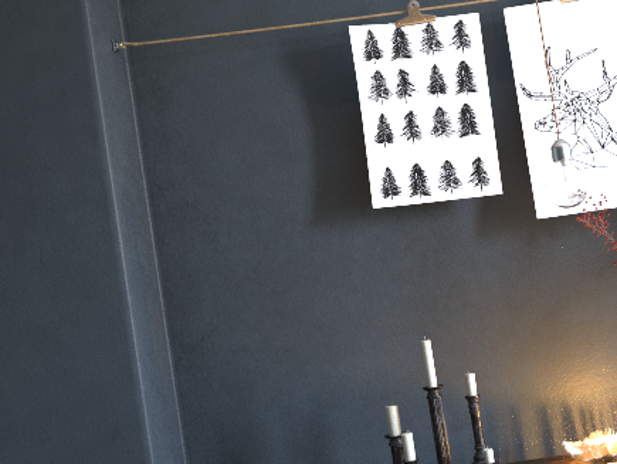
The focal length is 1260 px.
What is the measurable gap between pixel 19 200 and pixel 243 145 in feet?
2.26

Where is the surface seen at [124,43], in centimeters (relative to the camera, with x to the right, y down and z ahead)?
(-56, -58, 393)

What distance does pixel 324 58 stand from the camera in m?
3.93

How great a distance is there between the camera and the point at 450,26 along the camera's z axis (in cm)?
377

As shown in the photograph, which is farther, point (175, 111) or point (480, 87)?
point (175, 111)

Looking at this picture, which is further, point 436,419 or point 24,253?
point 24,253

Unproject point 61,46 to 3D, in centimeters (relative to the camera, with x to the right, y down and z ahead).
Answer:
(-72, -55, 376)

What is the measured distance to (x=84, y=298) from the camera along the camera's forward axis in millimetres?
3745

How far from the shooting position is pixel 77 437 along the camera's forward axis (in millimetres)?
3744

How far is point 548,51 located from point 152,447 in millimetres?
1645

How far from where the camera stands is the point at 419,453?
3871 millimetres

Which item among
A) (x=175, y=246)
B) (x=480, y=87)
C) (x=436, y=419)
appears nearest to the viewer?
(x=436, y=419)

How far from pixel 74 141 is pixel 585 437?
67.6 inches

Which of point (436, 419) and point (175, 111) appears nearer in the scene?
point (436, 419)

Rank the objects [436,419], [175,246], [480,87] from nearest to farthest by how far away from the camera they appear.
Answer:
[436,419] → [480,87] → [175,246]

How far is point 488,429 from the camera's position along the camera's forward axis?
3.84 meters

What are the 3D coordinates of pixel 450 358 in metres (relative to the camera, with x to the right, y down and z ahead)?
(0.44, 0.39, 3.86)

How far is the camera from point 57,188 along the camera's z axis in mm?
3762

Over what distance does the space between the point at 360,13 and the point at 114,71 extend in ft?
2.55

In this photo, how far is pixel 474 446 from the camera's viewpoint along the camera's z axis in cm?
384

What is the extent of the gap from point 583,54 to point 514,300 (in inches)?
30.6

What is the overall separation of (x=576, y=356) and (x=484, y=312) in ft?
1.02

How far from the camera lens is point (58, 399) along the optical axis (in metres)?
3.76
